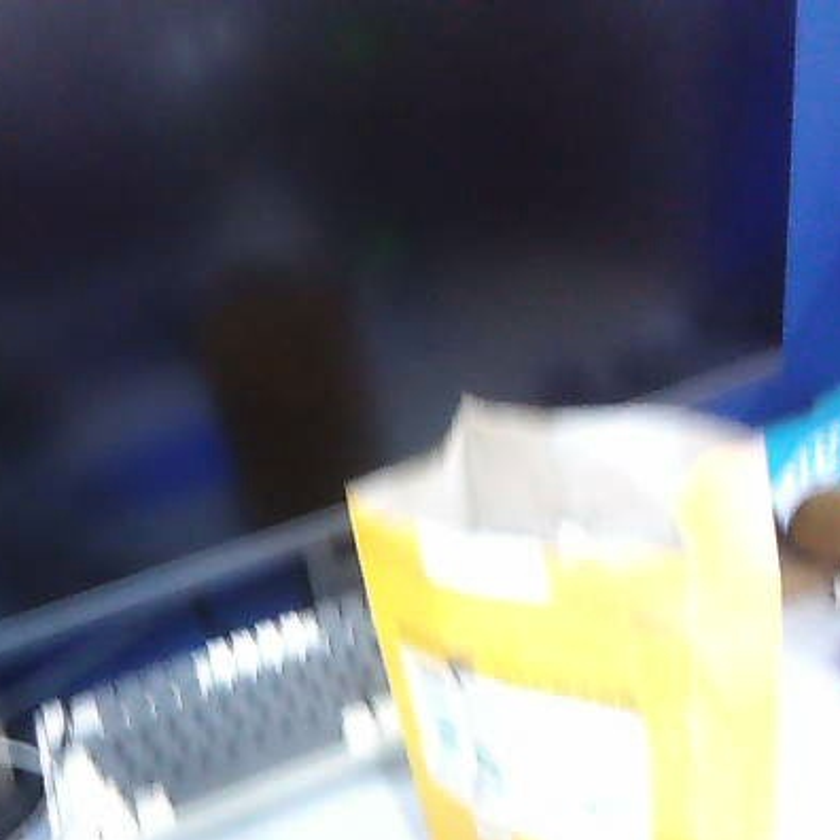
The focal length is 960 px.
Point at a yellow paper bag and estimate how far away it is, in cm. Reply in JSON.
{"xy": [571, 571], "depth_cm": 35.0}
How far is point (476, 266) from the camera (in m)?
0.555
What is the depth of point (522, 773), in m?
0.431
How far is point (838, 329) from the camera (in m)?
0.834
